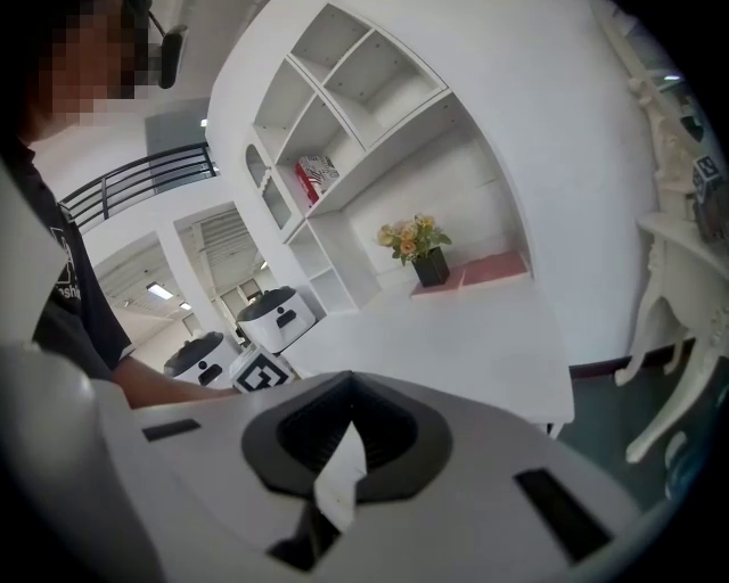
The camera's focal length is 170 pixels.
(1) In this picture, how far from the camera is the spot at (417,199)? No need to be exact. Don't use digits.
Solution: Sixty-four centimetres.
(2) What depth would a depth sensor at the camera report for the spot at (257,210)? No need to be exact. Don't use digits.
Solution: One hundred forty-one centimetres.
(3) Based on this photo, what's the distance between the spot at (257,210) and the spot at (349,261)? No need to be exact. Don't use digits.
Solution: One hundred twenty-three centimetres.
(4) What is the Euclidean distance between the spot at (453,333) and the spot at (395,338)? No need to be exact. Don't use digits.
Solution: Seventeen centimetres.
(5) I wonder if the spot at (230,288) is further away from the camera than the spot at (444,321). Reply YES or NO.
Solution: YES.
